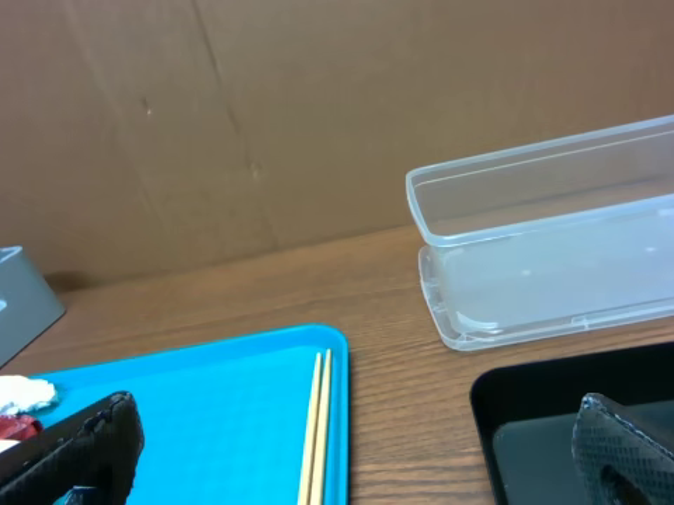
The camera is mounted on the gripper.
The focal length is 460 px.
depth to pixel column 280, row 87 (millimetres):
552
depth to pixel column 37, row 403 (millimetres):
425
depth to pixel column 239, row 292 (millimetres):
570
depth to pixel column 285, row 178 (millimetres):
608
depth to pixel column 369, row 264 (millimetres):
551
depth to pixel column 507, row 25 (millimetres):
508
